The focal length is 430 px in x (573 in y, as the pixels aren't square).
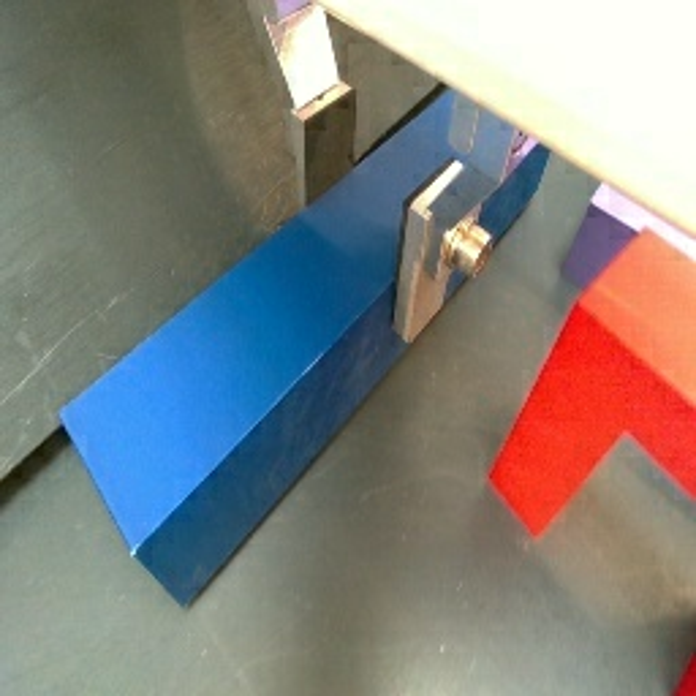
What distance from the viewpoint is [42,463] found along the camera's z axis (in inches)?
5.61

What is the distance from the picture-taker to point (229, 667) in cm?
11.6

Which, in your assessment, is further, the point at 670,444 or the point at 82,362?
the point at 82,362

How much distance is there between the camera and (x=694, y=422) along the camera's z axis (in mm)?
79

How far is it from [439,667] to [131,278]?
13.6 cm

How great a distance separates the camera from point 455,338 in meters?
0.17

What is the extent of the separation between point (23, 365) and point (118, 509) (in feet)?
0.18

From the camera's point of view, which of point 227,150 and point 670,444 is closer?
point 670,444

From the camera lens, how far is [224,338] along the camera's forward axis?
0.14m

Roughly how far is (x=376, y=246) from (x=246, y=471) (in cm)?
7.4

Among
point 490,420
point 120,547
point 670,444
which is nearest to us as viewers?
point 670,444

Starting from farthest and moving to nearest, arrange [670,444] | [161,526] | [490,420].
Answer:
[490,420] > [161,526] > [670,444]

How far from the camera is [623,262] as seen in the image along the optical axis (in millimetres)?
94

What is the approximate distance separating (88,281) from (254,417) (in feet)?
0.23

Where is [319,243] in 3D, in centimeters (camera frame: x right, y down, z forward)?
(-0.7, -2.9, 15.5)

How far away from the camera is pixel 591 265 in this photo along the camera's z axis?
0.573 feet

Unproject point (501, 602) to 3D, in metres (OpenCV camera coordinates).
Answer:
(0.048, 0.055, 0.124)

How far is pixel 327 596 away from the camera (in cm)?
12.5

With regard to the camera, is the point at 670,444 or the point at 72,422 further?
the point at 72,422

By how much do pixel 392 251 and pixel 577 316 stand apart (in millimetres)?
74

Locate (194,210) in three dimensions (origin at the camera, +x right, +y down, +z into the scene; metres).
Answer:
(-0.056, -0.040, 0.163)

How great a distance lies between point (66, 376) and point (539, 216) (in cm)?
20.5

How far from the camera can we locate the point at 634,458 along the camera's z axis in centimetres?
14.6
